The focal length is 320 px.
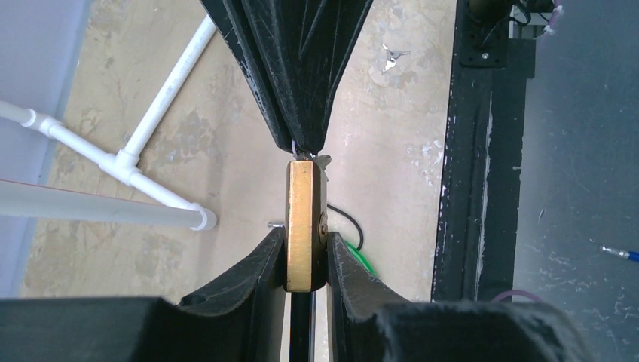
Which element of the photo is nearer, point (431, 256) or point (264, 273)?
point (264, 273)

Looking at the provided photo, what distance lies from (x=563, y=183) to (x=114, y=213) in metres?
0.582

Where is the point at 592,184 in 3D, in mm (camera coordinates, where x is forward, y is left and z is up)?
(467, -392, -1)

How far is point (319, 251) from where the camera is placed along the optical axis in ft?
0.373

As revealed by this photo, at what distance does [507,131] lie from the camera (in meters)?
0.495

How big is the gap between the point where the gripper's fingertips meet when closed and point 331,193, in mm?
377

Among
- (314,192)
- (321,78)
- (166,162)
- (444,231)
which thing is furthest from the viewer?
(166,162)

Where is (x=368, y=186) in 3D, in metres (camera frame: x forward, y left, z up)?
(0.518, -0.071, -0.005)

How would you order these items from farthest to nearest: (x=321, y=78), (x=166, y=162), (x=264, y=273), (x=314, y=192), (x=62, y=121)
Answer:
(x=62, y=121), (x=166, y=162), (x=321, y=78), (x=314, y=192), (x=264, y=273)

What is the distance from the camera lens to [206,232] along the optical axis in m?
0.542

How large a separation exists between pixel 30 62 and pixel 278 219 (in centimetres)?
53.1

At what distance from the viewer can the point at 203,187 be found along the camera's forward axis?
0.554 m

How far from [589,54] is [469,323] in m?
0.644

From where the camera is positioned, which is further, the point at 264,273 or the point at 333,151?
the point at 333,151

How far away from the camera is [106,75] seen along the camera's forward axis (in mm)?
616

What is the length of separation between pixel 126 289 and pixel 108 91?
0.369 m

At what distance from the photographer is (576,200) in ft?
1.532

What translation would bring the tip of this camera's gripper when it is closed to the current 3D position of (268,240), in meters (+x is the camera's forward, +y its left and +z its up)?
(-0.028, 0.013, 0.003)

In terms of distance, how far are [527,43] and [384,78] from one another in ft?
0.755

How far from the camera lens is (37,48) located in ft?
1.914

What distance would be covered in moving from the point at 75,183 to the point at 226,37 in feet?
2.063

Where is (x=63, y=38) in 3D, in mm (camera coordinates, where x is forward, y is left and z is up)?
(626, 510, 283)

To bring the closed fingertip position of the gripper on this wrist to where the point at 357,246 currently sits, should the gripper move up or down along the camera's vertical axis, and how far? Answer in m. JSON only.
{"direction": "down", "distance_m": 0.074}

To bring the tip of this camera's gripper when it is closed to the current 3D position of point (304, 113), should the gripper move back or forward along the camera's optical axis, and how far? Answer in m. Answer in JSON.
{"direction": "back", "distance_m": 0.020}

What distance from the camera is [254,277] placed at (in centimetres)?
8.7

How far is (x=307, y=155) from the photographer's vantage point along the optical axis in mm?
135

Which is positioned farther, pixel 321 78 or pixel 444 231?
pixel 444 231
